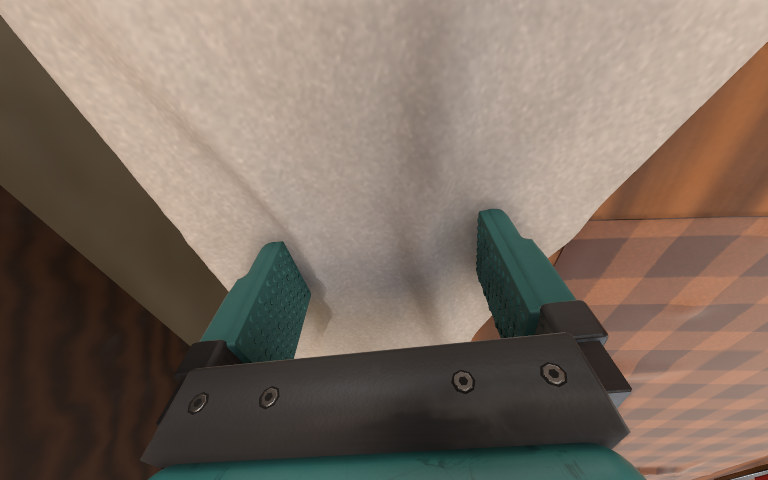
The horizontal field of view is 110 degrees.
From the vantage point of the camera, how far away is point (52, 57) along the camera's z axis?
0.080 meters

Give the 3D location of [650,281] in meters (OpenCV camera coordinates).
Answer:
(0.139, 0.022, 0.142)

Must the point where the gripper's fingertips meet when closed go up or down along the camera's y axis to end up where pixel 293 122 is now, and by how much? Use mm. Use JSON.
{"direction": "up", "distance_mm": 49}

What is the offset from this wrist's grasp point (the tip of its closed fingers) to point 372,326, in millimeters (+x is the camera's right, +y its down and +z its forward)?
(-7, 45, 35)

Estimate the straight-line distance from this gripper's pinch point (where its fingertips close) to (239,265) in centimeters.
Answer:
7.2

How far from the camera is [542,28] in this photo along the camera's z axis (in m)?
0.077

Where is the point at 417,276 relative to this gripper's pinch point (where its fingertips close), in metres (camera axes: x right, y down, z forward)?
(0.016, 0.009, 0.001)

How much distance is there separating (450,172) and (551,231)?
5.8cm

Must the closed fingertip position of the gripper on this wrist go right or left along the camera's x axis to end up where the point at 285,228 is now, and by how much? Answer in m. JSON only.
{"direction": "left", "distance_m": 0.042}

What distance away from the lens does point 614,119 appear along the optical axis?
0.303ft

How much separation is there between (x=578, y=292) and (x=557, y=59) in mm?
118

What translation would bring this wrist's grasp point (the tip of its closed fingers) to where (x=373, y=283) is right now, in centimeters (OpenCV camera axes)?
(-0.6, 1.5, 1.2)

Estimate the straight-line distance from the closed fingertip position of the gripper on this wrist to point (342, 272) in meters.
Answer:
0.024

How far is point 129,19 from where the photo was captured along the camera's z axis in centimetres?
7.3

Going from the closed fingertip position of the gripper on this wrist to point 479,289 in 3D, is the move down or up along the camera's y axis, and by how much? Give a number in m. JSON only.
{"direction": "down", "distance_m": 0.018}

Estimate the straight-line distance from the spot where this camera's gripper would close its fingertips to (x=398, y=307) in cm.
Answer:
4.0

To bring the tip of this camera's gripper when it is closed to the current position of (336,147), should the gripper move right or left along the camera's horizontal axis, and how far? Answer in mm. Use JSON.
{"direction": "left", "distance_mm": 17}

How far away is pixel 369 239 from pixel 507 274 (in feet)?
0.199

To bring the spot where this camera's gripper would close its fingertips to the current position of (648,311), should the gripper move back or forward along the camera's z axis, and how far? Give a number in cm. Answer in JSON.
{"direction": "forward", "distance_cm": 2.7}

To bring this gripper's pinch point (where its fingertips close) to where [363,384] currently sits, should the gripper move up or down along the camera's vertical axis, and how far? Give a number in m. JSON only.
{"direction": "down", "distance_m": 0.024}
